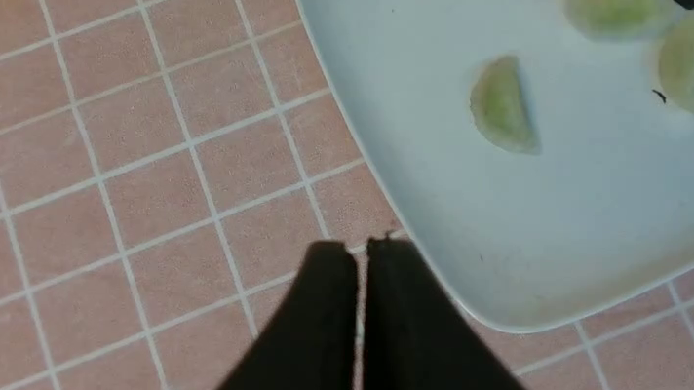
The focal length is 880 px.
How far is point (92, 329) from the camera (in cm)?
41.9
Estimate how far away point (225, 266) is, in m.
0.424
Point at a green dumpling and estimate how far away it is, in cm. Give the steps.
Location: (499, 112)
Edge pixels: (489, 65), (511, 151)
Apparent span = sqrt((511 - 489)^2 + (151 - 65)^2) = 89 px
Real span ≈ 4.4 cm
Distance = focal length * real span / apparent span = 880 * 4.4 / 89 = 43.5 cm
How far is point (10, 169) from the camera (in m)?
0.438
